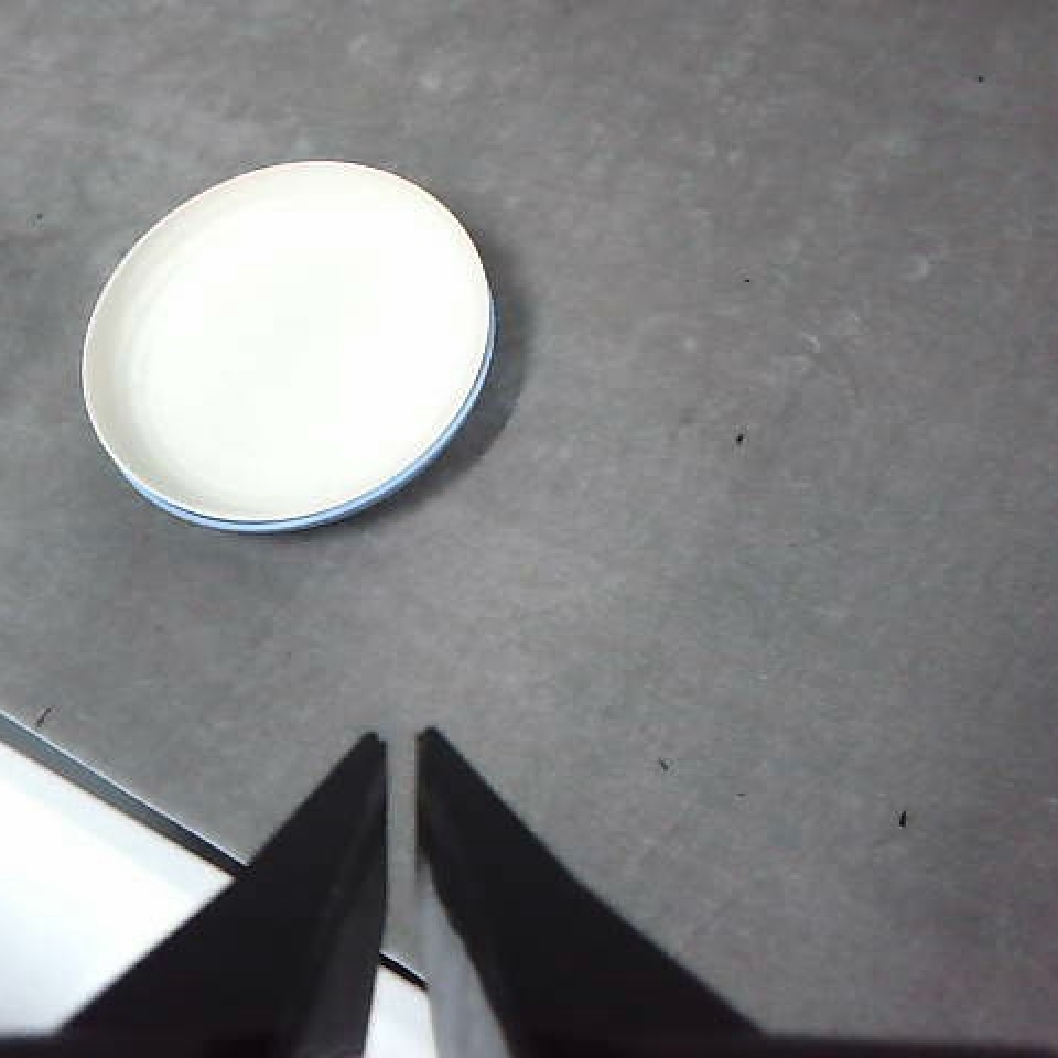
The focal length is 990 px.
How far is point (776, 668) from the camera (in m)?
0.384
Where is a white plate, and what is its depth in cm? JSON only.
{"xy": [287, 342], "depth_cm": 50.4}
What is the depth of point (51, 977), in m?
0.390
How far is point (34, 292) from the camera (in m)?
0.579
